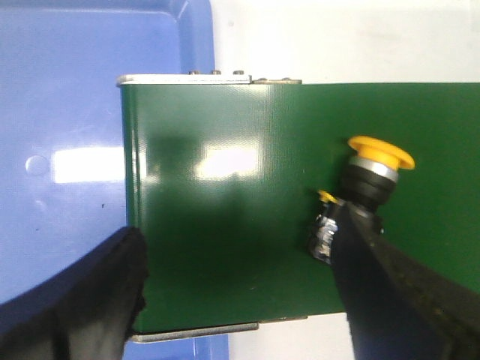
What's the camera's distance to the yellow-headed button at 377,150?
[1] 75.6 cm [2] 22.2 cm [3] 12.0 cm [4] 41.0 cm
[2]

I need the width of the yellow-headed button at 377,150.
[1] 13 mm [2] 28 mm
[1]

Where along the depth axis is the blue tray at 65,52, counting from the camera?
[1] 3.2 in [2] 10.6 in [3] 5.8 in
[2]

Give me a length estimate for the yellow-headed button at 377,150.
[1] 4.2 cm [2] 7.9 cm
[1]

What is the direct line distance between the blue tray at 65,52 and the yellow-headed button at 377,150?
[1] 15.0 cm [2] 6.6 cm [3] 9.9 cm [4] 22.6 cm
[4]

